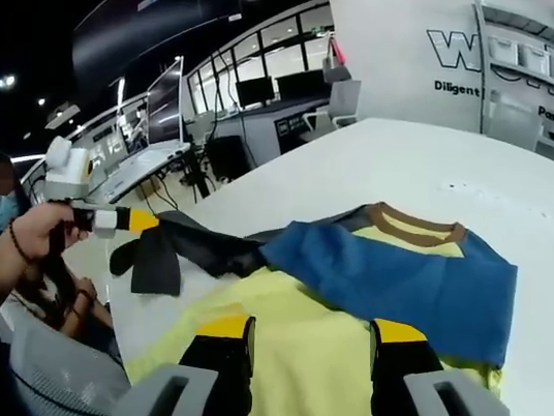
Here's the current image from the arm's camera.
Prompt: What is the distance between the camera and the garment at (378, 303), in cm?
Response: roughly 18.2 centimeters

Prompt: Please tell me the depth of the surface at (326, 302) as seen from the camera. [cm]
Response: roughly 20.7 centimeters

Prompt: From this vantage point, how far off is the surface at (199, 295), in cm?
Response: roughly 26.0 centimeters

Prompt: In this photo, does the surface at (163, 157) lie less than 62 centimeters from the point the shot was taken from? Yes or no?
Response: yes

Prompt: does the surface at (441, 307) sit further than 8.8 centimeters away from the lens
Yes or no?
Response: yes

